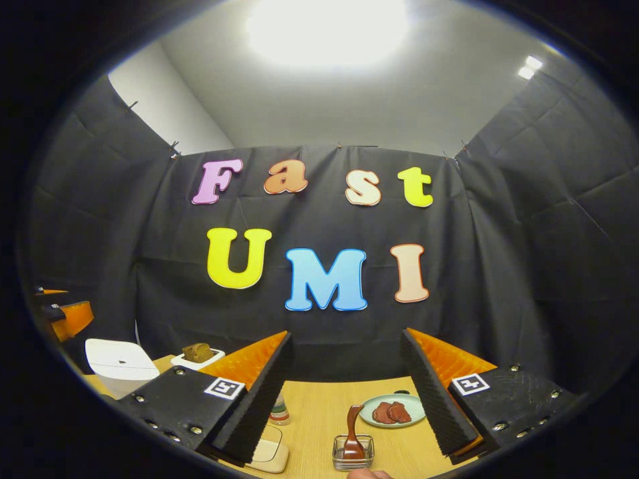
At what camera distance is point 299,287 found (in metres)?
0.905

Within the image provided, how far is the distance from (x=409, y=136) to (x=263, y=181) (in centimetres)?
216.1

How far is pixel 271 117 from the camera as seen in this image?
2177 mm

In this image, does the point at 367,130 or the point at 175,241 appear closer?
the point at 175,241

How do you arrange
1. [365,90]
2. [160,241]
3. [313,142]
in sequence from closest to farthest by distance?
[160,241], [365,90], [313,142]

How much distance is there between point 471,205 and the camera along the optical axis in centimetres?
92.7

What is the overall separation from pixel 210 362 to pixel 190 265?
572mm

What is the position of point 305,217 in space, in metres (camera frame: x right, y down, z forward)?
(-0.067, -0.119, 1.036)

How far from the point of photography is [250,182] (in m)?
1.115

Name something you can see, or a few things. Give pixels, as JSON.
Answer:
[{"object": "small clear chopstick holder", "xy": [353, 454]}, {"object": "wooden spoon", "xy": [353, 426]}, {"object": "small bottle", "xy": [279, 412]}]

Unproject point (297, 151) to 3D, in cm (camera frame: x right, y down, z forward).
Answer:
(-14.9, -61.0, 121.3)

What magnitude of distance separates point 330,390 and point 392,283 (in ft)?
1.913

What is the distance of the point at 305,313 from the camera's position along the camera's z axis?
862mm

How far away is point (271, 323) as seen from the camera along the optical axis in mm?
850

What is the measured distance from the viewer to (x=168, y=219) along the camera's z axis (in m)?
0.977

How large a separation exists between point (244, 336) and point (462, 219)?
124.3 cm

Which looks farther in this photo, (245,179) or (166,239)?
(245,179)

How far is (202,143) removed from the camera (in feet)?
6.941
